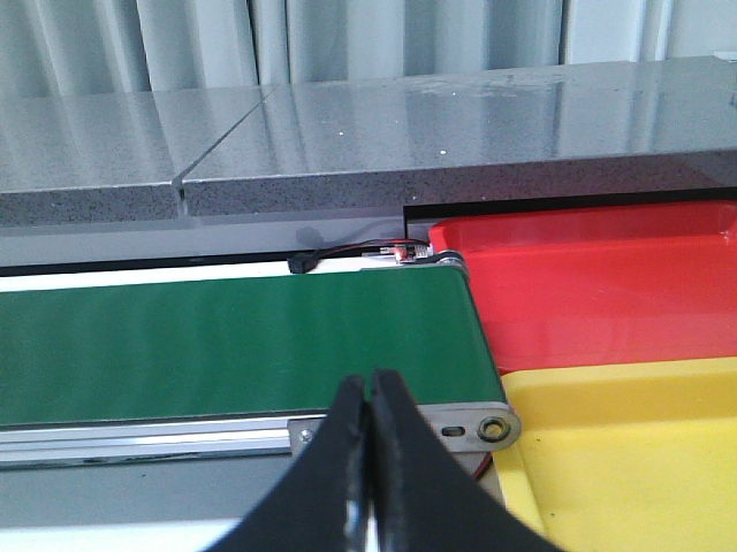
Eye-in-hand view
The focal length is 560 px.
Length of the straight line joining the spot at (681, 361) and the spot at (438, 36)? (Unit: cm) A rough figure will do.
It comes to 89 centimetres.
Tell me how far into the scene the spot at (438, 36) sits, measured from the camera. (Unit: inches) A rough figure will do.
About 42 inches from the camera.
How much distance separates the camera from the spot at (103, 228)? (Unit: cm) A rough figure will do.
Roughly 58 centimetres from the viewpoint.
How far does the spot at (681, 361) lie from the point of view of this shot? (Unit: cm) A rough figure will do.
Close to 34 centimetres.
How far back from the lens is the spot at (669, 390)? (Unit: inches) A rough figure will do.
It's about 13 inches away.
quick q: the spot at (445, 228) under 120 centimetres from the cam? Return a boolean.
true
